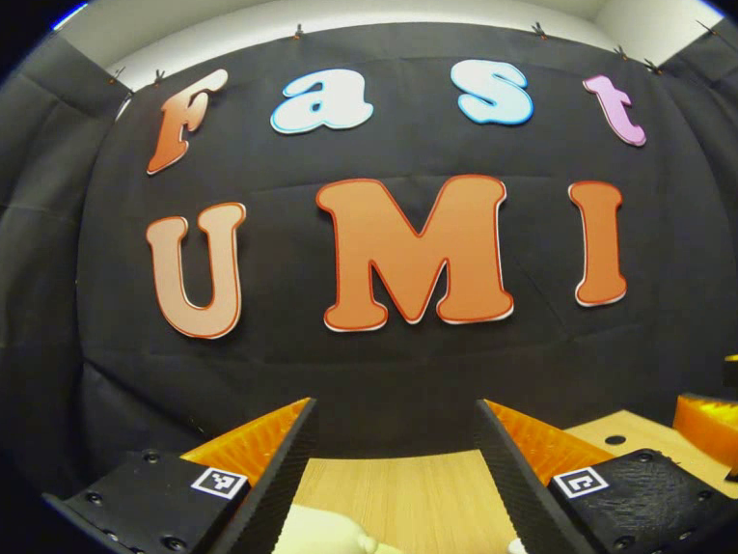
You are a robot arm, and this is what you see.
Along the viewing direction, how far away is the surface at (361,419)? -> 59.4 cm.
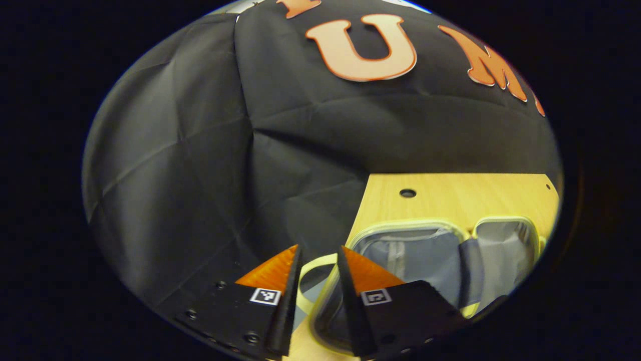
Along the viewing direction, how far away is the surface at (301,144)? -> 61.2 cm.
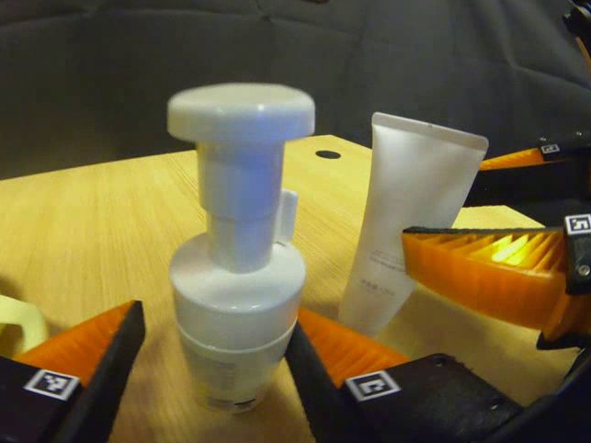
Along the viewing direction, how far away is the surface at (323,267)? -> 29.2 cm.
